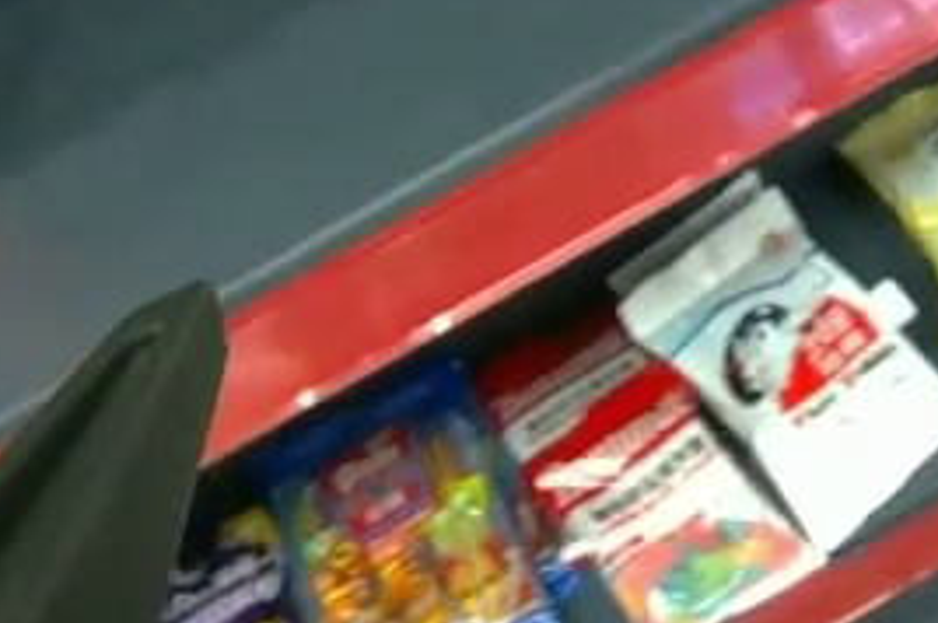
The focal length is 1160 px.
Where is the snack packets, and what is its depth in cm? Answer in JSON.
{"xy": [691, 446], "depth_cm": 74.1}
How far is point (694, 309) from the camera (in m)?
0.787
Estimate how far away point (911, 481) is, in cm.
72.5
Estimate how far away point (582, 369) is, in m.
0.832
